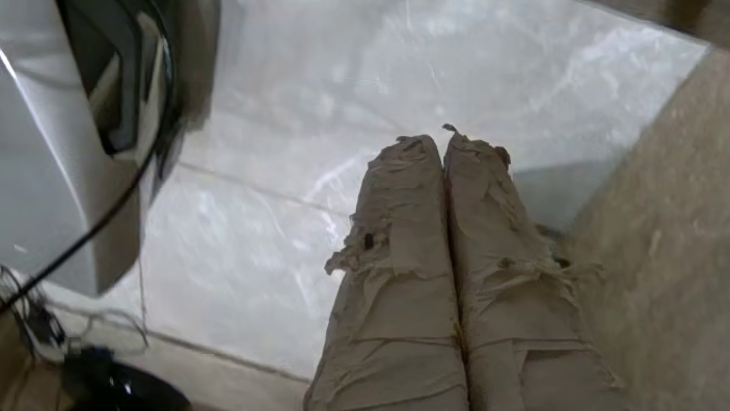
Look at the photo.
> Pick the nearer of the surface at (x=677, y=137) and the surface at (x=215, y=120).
the surface at (x=677, y=137)
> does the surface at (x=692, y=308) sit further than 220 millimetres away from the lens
yep
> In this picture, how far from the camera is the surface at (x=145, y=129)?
605 millimetres
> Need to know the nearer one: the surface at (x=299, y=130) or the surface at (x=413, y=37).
the surface at (x=413, y=37)
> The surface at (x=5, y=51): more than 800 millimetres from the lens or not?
nope
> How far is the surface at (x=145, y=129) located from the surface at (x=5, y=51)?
147 millimetres
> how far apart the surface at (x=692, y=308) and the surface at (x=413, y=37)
354 millimetres
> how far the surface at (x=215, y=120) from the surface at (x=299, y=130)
105 millimetres
